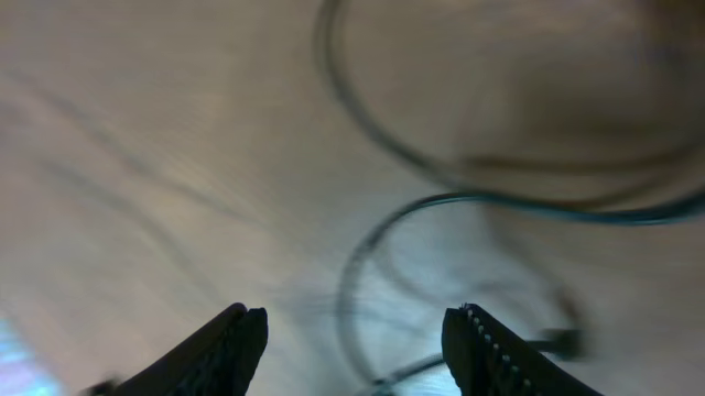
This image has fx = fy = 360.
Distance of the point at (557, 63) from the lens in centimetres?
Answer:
18.3 centimetres
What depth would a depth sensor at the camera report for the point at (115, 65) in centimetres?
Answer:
32.4 centimetres
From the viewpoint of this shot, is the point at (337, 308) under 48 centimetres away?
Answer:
yes
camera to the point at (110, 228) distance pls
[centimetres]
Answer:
32.8 centimetres
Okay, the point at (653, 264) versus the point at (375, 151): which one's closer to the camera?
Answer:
the point at (653, 264)
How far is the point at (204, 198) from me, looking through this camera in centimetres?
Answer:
28.1 centimetres
